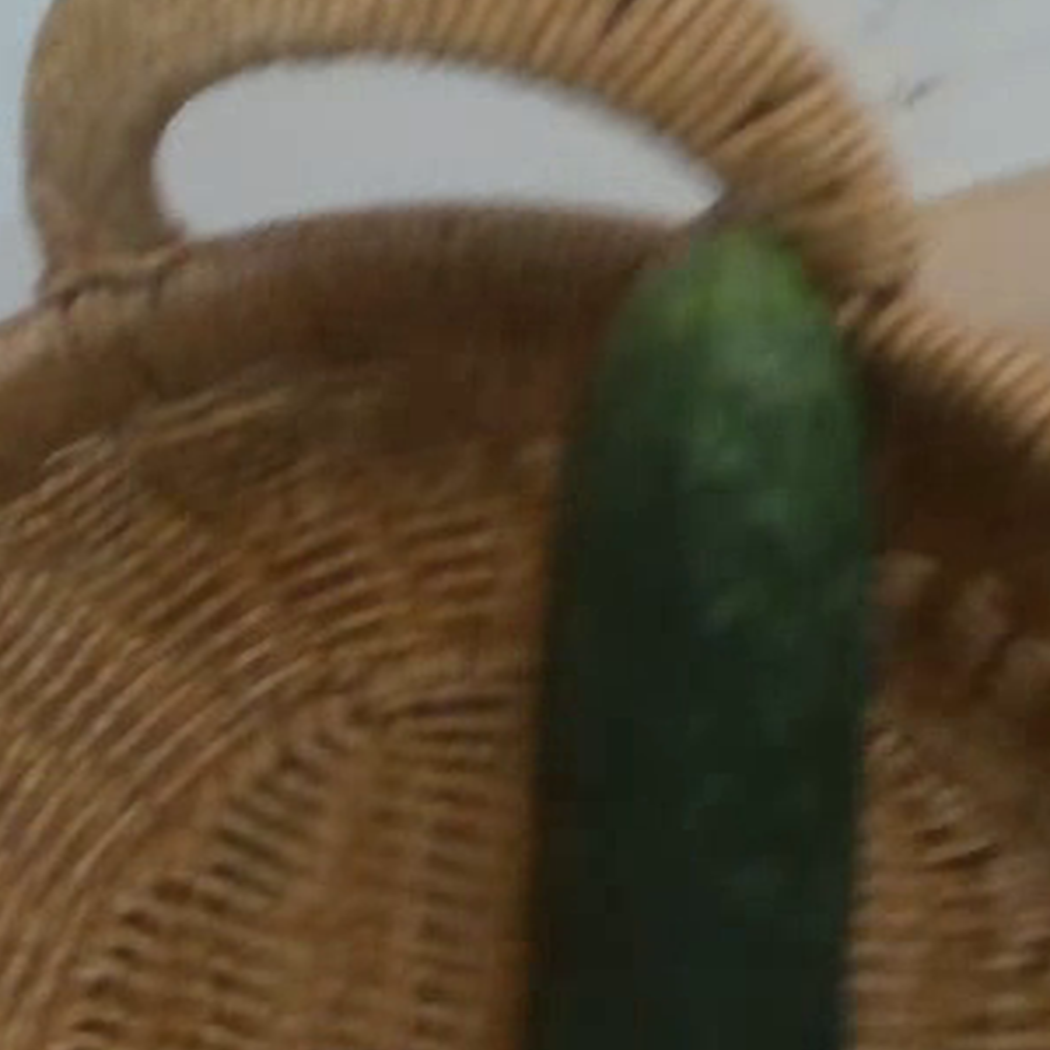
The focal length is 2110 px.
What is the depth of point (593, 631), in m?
0.233
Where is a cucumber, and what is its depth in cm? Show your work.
Location: (708, 813)
Edges: (539, 837), (850, 855)
Size in the image = √((850 − 539)² + (855 − 837)²) = 312 px
Actual size ≈ 3.5 cm
Distance from the camera = focal length × actual size ÷ size in the image = 2110 × 3.5 ÷ 312 = 23.7 cm
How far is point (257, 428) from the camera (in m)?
0.296
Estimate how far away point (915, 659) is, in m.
0.289
